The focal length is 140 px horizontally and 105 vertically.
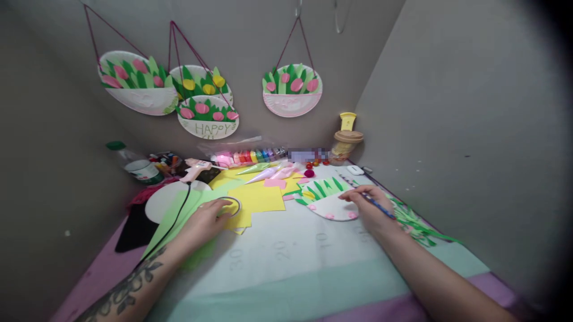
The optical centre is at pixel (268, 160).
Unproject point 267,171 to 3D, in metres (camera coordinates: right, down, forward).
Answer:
(-0.003, 0.050, 0.503)

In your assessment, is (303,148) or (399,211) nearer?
(399,211)

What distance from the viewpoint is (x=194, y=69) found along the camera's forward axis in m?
0.348

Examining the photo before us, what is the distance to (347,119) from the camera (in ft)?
1.689

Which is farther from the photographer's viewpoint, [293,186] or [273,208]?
[293,186]

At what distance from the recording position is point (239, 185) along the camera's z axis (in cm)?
47.9

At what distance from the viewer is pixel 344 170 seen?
546mm

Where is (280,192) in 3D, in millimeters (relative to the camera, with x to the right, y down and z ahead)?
(38, 133, 449)

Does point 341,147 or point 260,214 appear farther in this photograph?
point 341,147

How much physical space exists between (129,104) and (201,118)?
0.597 feet

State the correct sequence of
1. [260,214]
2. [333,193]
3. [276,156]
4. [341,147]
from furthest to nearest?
1. [276,156]
2. [341,147]
3. [333,193]
4. [260,214]

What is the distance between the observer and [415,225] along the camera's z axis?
1.156 ft

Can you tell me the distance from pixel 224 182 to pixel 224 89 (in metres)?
0.382

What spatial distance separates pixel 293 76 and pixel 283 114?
0.133 metres

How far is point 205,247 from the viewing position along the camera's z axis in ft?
1.030

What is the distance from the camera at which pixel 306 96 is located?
1.383 feet

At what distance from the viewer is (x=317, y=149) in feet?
2.019

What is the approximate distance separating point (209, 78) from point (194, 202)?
0.454m

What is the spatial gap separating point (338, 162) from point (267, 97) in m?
0.408

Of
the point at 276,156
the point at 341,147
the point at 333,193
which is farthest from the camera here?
the point at 276,156

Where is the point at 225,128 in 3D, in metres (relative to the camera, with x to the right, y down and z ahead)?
(-0.142, -0.144, 0.469)

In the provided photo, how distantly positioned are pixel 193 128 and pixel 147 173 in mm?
221

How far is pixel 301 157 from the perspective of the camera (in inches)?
24.69
